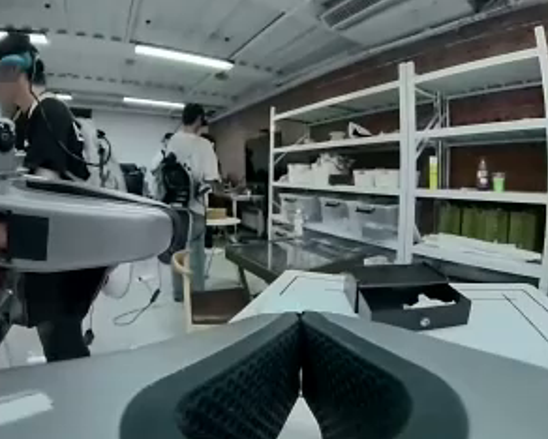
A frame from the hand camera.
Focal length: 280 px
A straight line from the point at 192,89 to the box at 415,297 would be 5.78 meters long.
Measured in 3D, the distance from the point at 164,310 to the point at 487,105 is 3.25 meters.
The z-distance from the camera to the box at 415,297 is 0.69 meters.
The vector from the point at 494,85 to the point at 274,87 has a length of 3.55 meters.
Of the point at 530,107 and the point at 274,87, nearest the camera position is the point at 530,107.
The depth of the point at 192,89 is 5.30 meters.
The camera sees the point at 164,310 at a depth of 2.39 meters.
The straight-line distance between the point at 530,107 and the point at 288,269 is 2.18 meters.
